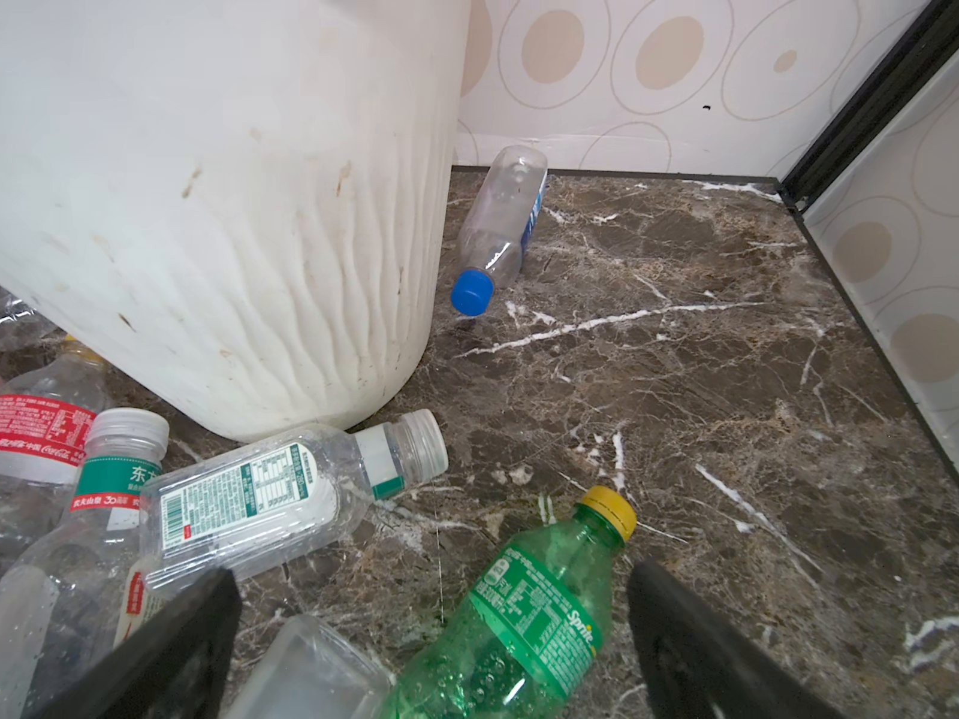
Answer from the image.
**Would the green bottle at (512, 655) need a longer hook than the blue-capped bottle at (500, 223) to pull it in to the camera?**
no

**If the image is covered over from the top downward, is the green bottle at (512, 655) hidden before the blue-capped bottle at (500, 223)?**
no

